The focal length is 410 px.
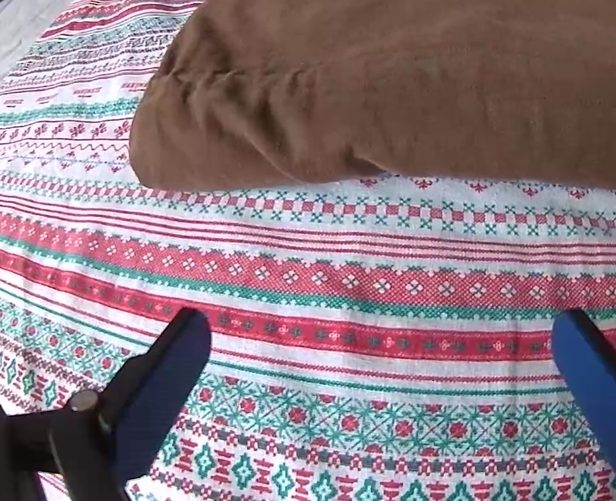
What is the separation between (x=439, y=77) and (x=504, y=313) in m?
0.138

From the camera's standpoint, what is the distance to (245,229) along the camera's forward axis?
251mm

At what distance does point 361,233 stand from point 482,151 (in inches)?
3.29

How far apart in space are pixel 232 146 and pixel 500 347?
7.33 inches

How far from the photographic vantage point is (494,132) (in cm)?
20.3

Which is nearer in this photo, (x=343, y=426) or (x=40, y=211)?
(x=343, y=426)

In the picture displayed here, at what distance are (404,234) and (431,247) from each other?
0.058ft

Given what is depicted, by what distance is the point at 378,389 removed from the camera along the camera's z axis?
198 millimetres

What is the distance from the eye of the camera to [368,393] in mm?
199

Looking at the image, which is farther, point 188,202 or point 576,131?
point 188,202

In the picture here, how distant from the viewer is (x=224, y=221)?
0.839 feet

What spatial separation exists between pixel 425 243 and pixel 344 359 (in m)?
0.080

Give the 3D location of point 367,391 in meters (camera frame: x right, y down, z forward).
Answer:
(0.028, 0.073, 0.199)

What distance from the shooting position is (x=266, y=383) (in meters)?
0.210

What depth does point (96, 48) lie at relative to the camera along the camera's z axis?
378mm

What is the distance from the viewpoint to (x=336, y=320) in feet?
0.717

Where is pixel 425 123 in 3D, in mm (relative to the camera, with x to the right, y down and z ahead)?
(64, -70, 212)

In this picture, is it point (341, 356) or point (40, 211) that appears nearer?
point (341, 356)

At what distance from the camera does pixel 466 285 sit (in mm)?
211

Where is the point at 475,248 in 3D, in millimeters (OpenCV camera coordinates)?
(94, 0, 218)

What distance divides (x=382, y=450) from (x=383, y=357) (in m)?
0.049
